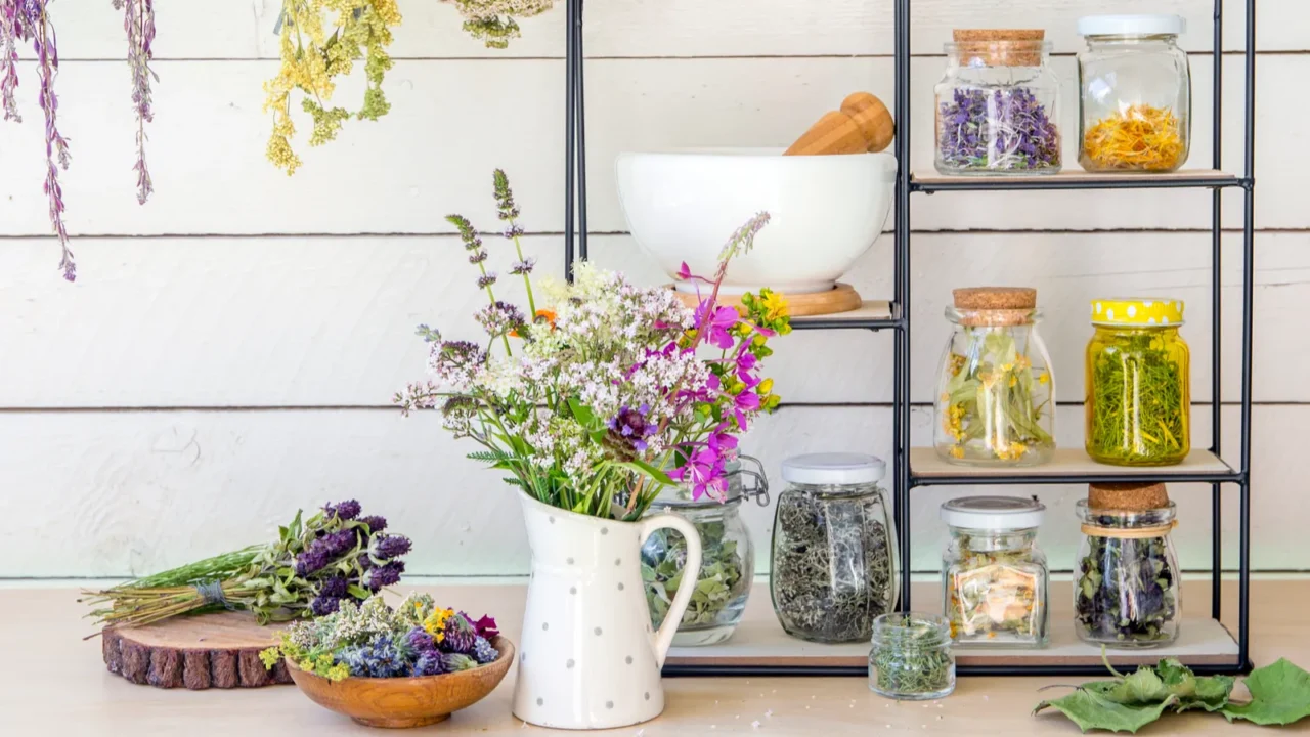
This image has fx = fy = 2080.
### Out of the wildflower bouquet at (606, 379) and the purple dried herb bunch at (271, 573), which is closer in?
The wildflower bouquet

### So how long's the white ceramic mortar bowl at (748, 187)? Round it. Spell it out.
Sixteen centimetres

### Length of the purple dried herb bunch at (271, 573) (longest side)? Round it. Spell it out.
Twenty-one centimetres

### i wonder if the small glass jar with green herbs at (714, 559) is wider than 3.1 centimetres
Yes

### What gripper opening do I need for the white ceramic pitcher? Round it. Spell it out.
Twelve centimetres

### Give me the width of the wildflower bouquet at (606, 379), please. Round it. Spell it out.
Twenty-two centimetres

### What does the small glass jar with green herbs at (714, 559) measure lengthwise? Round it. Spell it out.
Thirteen centimetres

